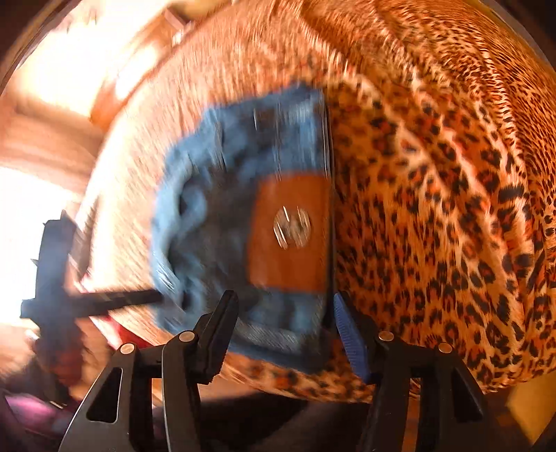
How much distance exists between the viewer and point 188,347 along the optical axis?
68mm

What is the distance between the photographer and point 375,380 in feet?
0.194

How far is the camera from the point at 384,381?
5.2 centimetres
